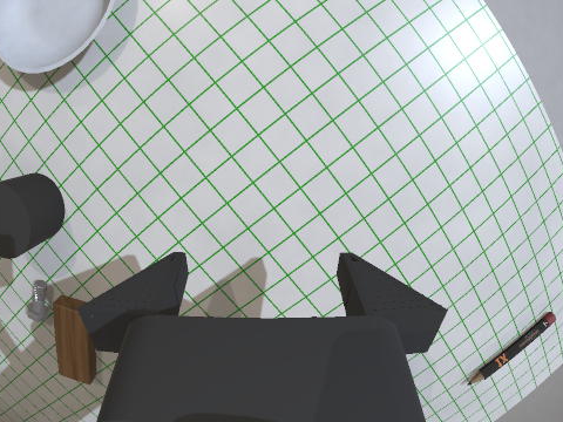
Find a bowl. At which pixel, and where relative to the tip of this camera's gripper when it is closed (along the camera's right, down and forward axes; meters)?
(45, 31), offset (-0.141, -0.142, 0.006)

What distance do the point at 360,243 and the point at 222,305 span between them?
98mm

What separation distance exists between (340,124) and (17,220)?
7.77 inches

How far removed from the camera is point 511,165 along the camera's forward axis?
21.4cm

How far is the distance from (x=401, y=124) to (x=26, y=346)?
0.331m

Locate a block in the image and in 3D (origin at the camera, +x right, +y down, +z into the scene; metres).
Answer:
[73, 341], at (-0.146, 0.094, 0.209)

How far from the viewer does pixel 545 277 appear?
0.237 metres

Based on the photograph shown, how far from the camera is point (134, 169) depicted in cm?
20.1

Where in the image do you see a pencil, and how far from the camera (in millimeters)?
(514, 348), 242 millimeters

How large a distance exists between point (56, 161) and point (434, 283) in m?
0.268

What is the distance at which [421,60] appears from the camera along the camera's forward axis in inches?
7.67

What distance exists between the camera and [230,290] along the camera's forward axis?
22.2 cm

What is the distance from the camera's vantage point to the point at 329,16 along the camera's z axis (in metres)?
0.187

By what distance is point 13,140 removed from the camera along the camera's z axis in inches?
7.48

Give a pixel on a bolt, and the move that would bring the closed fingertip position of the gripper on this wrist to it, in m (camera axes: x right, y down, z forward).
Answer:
(39,303), offset (-0.163, 0.042, 0.040)

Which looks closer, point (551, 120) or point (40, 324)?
point (40, 324)

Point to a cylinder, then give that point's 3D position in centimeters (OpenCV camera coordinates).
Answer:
[19, 213], at (-14.7, 0.2, 16.2)

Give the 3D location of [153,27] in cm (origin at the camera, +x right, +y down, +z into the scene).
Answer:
(-7.5, -11.0, 18.2)

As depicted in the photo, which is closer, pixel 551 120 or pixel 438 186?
pixel 438 186

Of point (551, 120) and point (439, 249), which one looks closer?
point (439, 249)

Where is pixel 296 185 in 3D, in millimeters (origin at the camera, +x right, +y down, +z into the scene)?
(9, -15, 209)

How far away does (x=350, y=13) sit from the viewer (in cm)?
18.7
